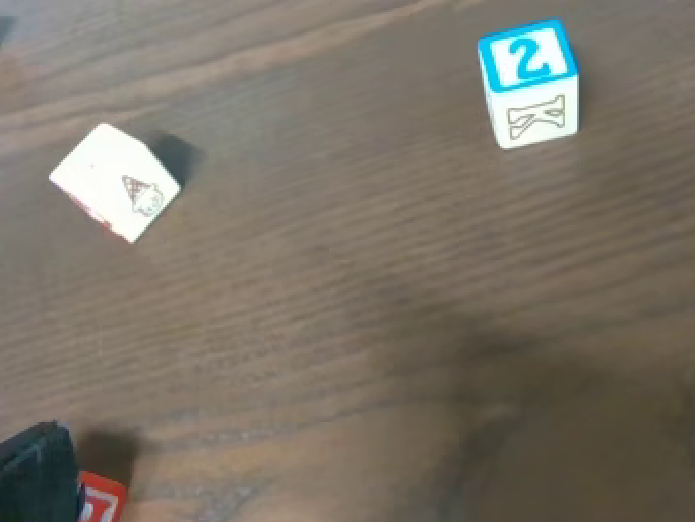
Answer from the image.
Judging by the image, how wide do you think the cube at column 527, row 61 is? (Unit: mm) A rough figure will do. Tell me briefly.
The cube at column 527, row 61: about 30mm.
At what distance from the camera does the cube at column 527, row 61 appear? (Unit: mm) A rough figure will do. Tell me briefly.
Roughly 224mm from the viewpoint.
